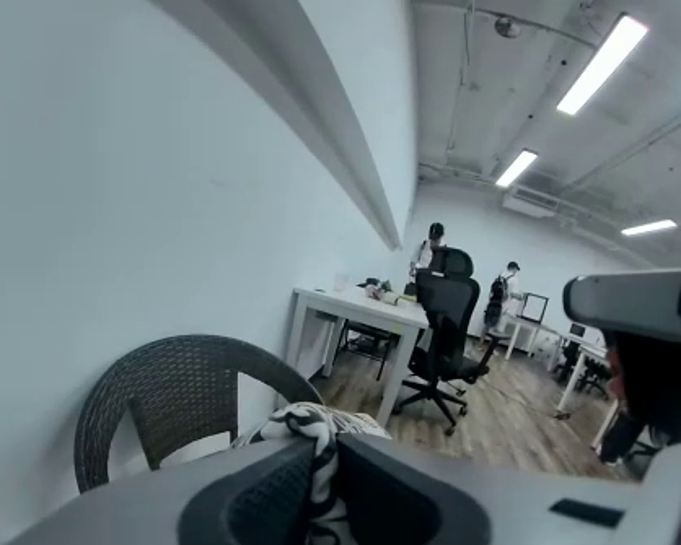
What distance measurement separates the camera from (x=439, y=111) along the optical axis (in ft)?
9.94

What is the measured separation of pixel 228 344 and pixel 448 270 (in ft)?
4.45

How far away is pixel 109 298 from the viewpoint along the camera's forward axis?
13.82 inches

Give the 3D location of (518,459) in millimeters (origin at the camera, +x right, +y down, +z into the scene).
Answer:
(1235, 1199, 1163)

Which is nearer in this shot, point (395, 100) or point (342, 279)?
point (342, 279)

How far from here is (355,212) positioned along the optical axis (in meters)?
1.84

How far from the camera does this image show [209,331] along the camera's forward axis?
2.071ft

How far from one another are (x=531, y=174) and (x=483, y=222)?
4.308ft

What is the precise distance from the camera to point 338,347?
2115 mm

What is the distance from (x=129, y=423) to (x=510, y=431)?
236.4 centimetres

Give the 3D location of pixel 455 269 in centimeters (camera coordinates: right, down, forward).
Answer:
(71.0, -3.2, 146.7)

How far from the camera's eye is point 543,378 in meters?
3.08

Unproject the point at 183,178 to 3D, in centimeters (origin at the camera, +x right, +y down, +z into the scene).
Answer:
(-34.0, -21.9, 47.6)

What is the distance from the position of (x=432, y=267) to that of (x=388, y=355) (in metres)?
1.17

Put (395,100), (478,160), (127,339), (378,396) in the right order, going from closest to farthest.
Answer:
(127,339) → (395,100) → (378,396) → (478,160)

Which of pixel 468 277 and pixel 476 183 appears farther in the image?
pixel 476 183

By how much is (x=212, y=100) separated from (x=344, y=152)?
36.02 inches

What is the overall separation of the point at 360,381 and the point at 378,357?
0.55 meters

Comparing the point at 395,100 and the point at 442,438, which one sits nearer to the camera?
the point at 442,438

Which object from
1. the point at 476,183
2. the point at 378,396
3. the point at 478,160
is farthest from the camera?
the point at 476,183

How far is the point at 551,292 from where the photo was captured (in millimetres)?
4184

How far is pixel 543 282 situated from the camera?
4.24m

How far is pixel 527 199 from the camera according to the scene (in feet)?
13.30
